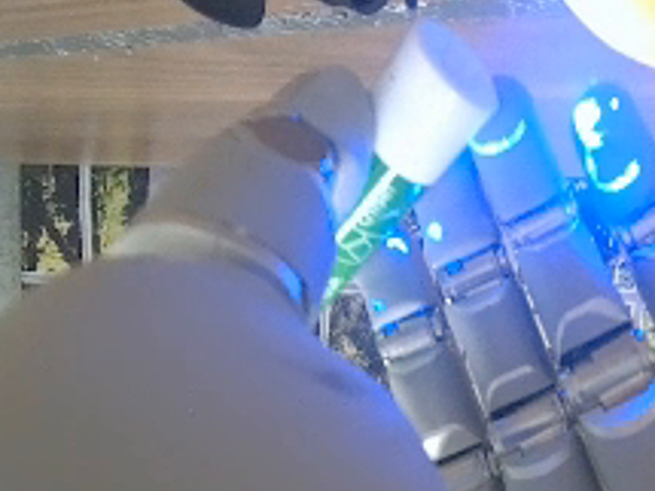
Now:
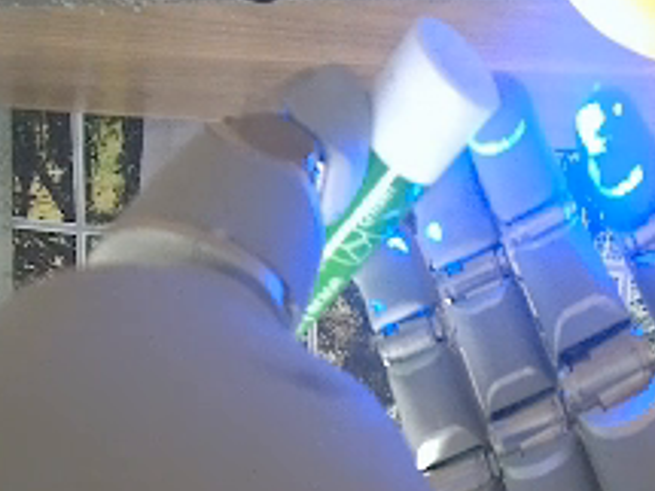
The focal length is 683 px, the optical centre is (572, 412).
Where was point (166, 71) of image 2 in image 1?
[167, 117]
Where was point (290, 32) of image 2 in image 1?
[287, 67]
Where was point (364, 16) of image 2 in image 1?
[358, 46]
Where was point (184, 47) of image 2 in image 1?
[181, 90]
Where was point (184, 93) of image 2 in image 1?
[187, 138]
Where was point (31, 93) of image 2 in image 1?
[39, 147]
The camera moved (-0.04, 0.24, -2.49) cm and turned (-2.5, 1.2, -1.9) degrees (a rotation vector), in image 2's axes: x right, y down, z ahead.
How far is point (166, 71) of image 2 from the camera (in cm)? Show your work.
Same point in image 1: (167, 117)
Lens distortion: small, but non-square pixels can throw off triangulation
Depth by eye ≈ 57.7 cm
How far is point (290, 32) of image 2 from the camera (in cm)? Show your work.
Same point in image 1: (287, 67)
Lens distortion: small, but non-square pixels can throw off triangulation
Depth by eye ≈ 43.9 cm
